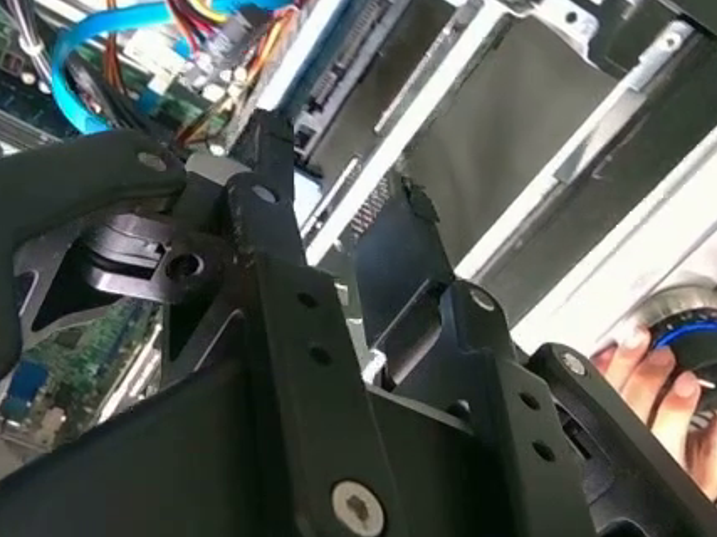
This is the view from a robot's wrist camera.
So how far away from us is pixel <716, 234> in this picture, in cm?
42.1 centimetres
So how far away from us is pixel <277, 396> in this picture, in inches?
2.9 inches
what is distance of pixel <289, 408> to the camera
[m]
0.072 metres
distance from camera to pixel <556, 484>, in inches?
3.3 inches
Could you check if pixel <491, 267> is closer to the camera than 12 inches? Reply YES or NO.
YES
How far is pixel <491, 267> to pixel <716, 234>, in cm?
27.4 centimetres
